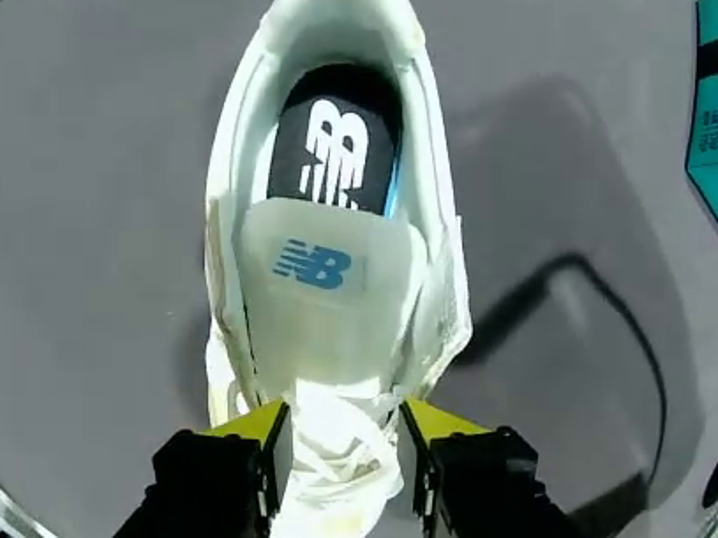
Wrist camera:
The spot at x=170, y=246 has a depth from the camera of 199 mm.
The vector from the spot at x=579, y=171 to the spot at x=595, y=461 has a length of 247 mm.
Seen from the camera, the spot at x=607, y=343 lies further off than the spot at x=129, y=122 by about 52 mm.
From the lens, the spot at x=595, y=461 is about 253 mm away.
The spot at x=579, y=171 lies at roughly 223 mm from the camera.
The distance from the camera to the spot at x=110, y=517 comes out to 209 mm.
The distance between the lens and the spot at x=602, y=424 is 249 mm.
The distance from the spot at x=110, y=517 to the spot at x=607, y=343 is 428 mm.
